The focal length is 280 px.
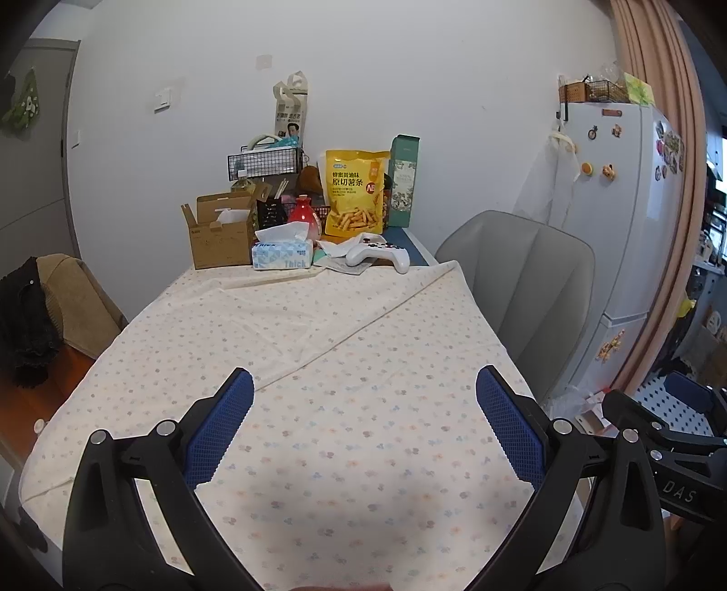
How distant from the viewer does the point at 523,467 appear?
0.206ft

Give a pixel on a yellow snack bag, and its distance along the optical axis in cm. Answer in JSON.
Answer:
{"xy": [355, 193], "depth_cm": 82.5}

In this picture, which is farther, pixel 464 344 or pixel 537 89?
pixel 537 89

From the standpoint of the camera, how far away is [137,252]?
1045 millimetres

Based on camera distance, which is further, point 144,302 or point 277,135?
point 144,302

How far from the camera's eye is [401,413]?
300 mm

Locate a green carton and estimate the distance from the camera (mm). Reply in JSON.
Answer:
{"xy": [403, 182], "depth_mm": 961}

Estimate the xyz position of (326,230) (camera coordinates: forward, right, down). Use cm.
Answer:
(88.9, -11.8, -19.6)

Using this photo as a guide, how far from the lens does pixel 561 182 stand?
0.94 metres

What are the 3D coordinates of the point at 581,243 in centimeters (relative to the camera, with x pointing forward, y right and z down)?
(52.5, 53.6, -11.6)

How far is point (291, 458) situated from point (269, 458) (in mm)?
23

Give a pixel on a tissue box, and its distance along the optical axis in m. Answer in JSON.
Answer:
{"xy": [283, 255], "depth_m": 0.607}

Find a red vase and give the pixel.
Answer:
(303,218)

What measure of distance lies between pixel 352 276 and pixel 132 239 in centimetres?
120.5

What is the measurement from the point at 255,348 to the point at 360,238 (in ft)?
1.38

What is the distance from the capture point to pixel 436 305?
0.52 m

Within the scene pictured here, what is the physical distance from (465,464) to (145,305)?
1.60m

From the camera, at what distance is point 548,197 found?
103.5cm

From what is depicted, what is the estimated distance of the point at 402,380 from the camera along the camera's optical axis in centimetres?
34.9

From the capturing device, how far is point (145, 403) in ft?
0.85

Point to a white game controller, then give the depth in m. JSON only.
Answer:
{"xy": [399, 258], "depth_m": 0.639}

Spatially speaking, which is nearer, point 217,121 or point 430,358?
point 430,358

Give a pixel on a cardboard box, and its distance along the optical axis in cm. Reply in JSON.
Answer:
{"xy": [221, 230], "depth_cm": 60.0}
